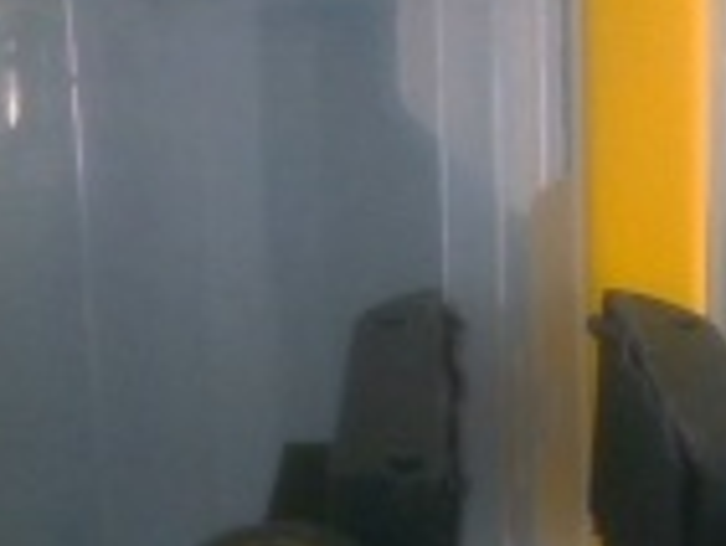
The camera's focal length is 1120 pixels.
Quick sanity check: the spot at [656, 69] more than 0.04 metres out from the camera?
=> Yes.
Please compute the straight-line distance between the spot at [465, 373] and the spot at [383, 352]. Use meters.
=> 0.007 metres.
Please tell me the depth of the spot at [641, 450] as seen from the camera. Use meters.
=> 0.078 metres.
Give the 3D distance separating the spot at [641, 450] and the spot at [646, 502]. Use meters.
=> 0.004 metres.
